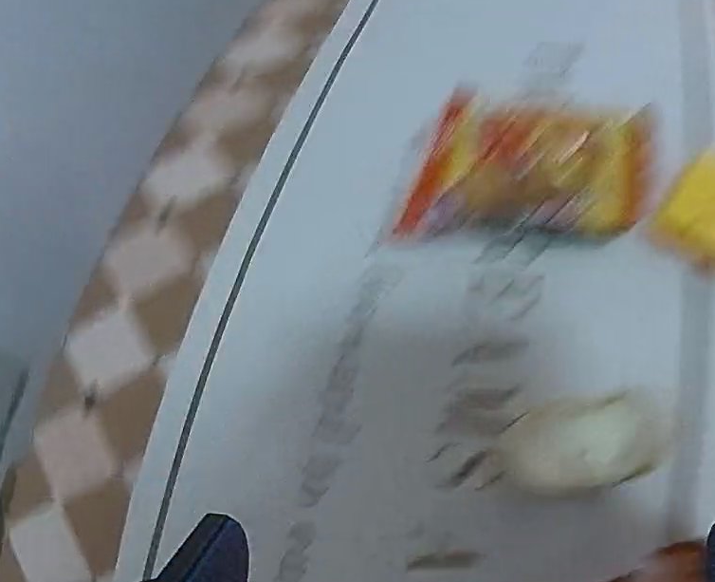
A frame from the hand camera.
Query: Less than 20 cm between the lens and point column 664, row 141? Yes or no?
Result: No
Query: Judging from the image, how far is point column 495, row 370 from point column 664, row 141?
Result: 14.6 cm
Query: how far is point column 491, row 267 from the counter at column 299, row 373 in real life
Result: 9.5 cm
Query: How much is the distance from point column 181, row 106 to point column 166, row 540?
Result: 70.9 cm
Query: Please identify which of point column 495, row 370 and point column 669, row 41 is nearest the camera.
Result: Point column 495, row 370
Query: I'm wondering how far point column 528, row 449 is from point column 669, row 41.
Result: 25.5 cm
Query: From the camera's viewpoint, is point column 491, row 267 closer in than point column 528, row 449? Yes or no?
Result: No
